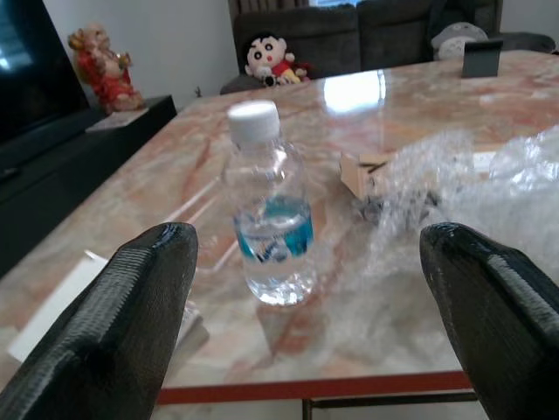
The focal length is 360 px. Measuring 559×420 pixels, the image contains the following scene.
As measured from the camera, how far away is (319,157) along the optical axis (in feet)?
1.567

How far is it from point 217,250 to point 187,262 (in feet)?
0.780

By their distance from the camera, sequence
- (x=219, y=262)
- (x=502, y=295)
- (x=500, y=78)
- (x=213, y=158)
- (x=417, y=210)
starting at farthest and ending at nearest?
(x=500, y=78)
(x=213, y=158)
(x=219, y=262)
(x=417, y=210)
(x=502, y=295)

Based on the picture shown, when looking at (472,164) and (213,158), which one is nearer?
(472,164)

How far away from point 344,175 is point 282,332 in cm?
18.4

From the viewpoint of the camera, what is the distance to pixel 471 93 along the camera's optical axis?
2.091 ft

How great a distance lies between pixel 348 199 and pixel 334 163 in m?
0.102

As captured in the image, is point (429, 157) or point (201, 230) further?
point (201, 230)

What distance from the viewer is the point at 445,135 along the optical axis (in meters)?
0.237

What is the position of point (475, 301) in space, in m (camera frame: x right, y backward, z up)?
(0.040, -0.074, -0.019)

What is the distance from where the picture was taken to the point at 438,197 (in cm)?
22.6

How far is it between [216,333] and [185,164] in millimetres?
354

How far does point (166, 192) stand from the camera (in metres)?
0.466

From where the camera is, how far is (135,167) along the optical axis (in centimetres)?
57.6

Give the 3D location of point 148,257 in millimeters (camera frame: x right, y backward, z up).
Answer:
(-27, -72, -10)

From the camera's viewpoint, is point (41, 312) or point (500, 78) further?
point (500, 78)

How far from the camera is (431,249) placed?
9.5 cm

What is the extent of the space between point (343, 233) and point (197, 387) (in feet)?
0.559

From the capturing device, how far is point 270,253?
9.34 inches

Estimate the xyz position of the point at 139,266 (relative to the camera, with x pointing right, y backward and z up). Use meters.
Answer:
(-0.028, -0.069, -0.011)

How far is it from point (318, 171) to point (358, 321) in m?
0.236

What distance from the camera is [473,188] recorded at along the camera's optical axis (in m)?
0.229

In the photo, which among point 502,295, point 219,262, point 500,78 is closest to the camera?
point 502,295
